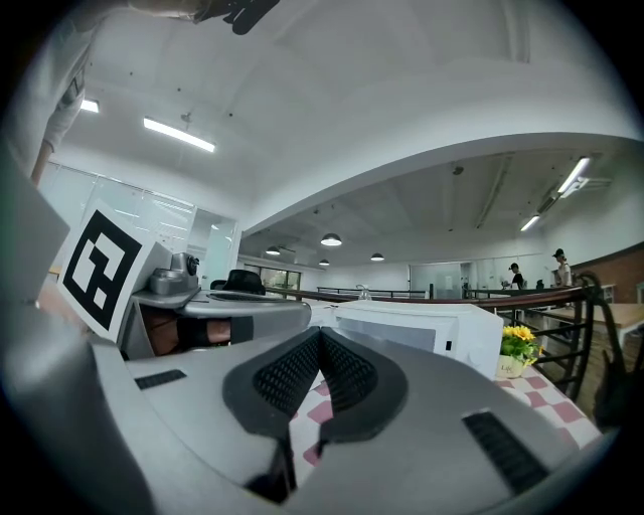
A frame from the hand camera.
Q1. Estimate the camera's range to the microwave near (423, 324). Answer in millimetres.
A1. The microwave near (423, 324) sits about 299 mm away.

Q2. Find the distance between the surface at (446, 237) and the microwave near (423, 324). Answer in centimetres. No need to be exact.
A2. Just about 582 cm.

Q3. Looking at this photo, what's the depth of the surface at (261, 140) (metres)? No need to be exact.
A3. The depth is 2.35 m.

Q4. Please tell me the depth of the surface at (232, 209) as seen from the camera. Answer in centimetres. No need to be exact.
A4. About 304 cm.

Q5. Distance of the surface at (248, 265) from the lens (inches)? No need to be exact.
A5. Somewhere near 203 in.

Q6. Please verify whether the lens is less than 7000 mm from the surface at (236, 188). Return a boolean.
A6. true

